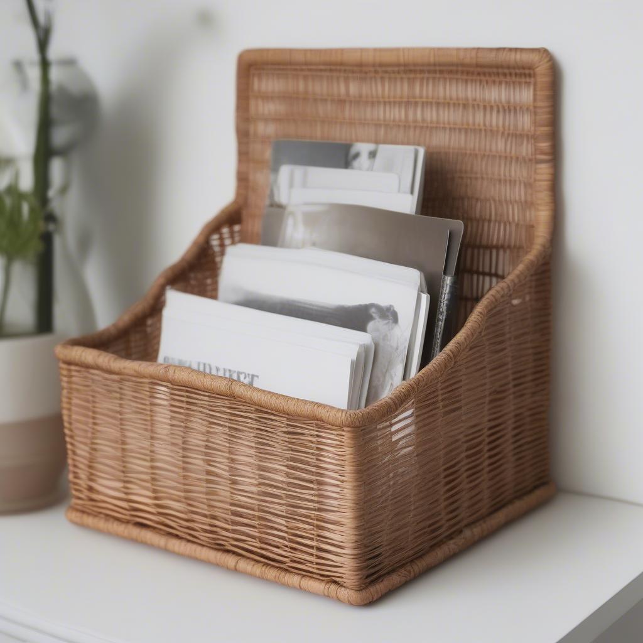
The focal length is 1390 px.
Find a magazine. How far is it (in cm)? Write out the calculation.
Location: (267, 349)
Opposite edges: (161, 322), (370, 376)
Apparent size = √((370 − 161)² + (376 − 322)²) = 216 px
True size ≈ 18.4 cm
Distance = focal length × true size / apparent size = 1390 × 18.4 / 216 = 118.4 cm
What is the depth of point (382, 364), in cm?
117.8
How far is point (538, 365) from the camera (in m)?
1.272
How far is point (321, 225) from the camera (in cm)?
127.9
